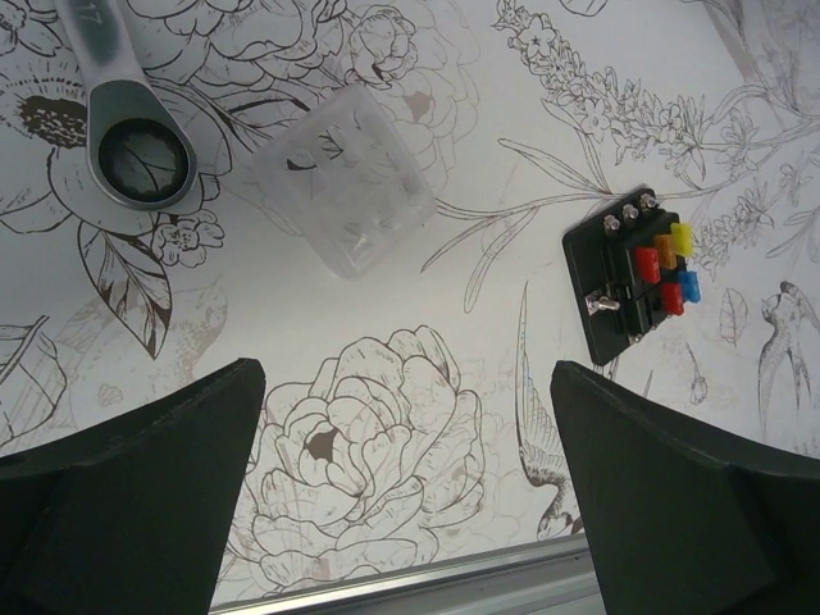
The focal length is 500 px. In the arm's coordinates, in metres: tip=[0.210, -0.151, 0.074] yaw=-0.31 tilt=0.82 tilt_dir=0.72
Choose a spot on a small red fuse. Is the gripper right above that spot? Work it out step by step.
Small red fuse: at (647, 263)
Where the gripper would land: (314, 321)
Gap right in the picture ≈ 0.174 m
Gap up in the picture ≈ 0.018 m
Picture right, in the arm's axes = (cos(yaw), sin(yaw)) = (cos(-0.31), sin(-0.31)) = (0.952, -0.305)
Picture up, in the arm's axes = (-sin(yaw), cos(yaw)) = (0.305, 0.952)
Move = gap right × picture right + gap up × picture up = 0.174 × (0.952, -0.305) + 0.018 × (0.305, 0.952) = (0.171, -0.036) m
Target = tip + move = (0.210, -0.151) + (0.171, -0.036) = (0.381, -0.187) m
Length of the move = √(0.171² + (-0.036)²) = 0.175 m
Lined up (within 0.02 m)? 0.175 ≥ 0.02, so no
